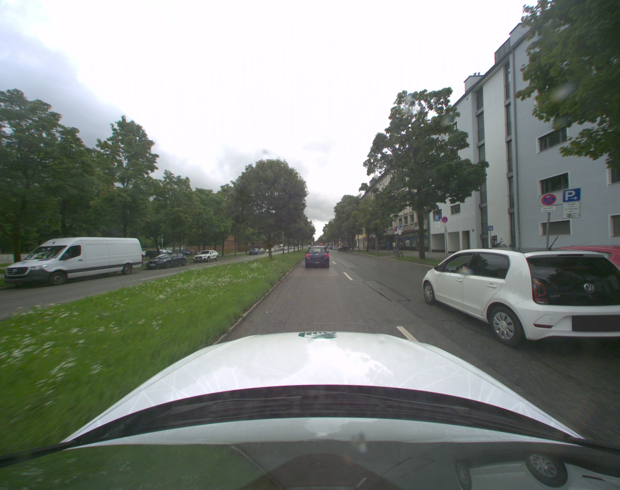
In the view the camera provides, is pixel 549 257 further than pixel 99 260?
No

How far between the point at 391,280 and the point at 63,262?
1699 cm

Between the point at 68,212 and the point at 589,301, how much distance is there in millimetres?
34083

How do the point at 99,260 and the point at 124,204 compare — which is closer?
the point at 99,260

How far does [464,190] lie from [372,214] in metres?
15.9

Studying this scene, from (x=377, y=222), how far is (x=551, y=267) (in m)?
27.9

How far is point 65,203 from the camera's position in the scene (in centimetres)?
2277

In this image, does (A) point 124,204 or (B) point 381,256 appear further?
(B) point 381,256

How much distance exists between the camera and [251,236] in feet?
200

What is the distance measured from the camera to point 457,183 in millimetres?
17226

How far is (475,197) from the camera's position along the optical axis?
22044mm

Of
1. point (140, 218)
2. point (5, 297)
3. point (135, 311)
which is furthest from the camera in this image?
point (140, 218)

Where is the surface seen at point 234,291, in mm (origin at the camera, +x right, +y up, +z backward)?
(-2101, -1239, -6062)

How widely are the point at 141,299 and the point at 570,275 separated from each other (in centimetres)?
870

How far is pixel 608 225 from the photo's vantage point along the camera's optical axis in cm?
1230

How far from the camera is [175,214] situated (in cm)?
2594

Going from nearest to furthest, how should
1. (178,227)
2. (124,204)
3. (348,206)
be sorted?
(124,204) < (178,227) < (348,206)

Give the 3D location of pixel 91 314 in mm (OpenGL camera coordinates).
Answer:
(-4419, -1378, -4606)

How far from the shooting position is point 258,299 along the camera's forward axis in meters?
6.14

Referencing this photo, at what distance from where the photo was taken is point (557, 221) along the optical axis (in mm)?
15008

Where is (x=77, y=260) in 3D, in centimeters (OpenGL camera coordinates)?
(-1347, -97, -1319)

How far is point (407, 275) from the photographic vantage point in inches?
449

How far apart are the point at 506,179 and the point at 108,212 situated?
108 ft
